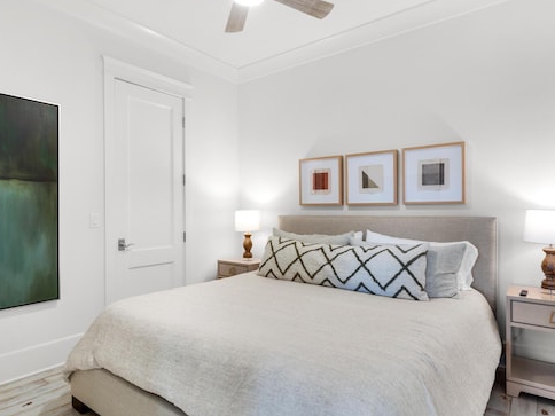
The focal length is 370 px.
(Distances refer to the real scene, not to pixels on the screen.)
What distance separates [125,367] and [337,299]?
3.98 ft

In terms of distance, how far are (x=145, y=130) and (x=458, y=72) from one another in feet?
8.80

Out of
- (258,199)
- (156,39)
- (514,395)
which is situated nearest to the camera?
(514,395)

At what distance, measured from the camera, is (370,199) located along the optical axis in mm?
3272

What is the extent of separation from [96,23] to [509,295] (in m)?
3.62

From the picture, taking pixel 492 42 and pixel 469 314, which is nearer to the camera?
pixel 469 314

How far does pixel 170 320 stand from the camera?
1.80 meters

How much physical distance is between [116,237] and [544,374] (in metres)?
3.26

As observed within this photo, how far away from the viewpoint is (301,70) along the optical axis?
12.4ft

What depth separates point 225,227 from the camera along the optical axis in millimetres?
4170

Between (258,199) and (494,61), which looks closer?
(494,61)

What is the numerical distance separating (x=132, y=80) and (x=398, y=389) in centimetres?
315

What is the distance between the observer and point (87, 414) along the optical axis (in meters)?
2.11

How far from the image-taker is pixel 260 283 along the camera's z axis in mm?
2698

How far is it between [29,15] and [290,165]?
2.46m

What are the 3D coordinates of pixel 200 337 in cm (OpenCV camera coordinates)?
(-34, 56, 159)

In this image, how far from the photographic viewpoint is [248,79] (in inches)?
166

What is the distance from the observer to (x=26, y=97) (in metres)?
2.60

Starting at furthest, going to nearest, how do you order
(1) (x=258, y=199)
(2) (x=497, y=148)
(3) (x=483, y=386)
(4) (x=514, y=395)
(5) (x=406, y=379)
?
(1) (x=258, y=199), (2) (x=497, y=148), (4) (x=514, y=395), (3) (x=483, y=386), (5) (x=406, y=379)

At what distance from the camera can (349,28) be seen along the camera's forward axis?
3.23m

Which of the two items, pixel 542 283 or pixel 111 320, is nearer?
pixel 111 320

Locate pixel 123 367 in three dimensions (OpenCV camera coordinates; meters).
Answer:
(-0.75, 0.77, 1.76)

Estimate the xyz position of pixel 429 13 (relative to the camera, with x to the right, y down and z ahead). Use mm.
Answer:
(1199, -1539, 2897)
